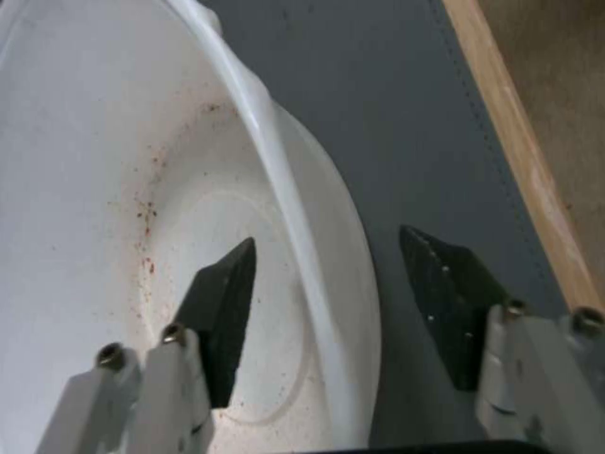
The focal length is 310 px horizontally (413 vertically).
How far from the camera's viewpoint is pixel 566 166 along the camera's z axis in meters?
0.694

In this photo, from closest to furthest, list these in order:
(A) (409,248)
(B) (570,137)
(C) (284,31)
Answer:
(A) (409,248), (C) (284,31), (B) (570,137)

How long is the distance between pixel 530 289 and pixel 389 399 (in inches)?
3.08

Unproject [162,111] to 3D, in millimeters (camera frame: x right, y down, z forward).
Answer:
(-82, -52, 176)

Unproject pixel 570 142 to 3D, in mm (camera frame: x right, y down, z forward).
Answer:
(602, -151, 690)

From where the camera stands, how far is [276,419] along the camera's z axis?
18.1 cm

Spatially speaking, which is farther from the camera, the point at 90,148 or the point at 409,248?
the point at 90,148

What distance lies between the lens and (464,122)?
0.136 metres

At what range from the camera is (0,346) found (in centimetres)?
17.0

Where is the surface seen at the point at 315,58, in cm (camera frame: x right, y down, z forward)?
(0.7, -7.1, 16.9)

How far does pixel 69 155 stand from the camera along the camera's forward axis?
0.174m

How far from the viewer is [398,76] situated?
0.149 metres

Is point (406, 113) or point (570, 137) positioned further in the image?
point (570, 137)

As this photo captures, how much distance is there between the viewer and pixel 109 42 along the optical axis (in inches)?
6.20

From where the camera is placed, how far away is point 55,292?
182mm

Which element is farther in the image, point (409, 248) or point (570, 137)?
point (570, 137)

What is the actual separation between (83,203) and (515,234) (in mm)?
229

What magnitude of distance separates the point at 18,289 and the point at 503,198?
25.4 centimetres

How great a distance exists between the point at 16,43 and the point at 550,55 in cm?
92.9

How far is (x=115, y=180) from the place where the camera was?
18.6cm

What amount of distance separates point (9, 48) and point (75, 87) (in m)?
0.027

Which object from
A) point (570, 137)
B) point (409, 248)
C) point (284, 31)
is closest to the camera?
point (409, 248)

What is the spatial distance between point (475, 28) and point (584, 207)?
77.6 centimetres
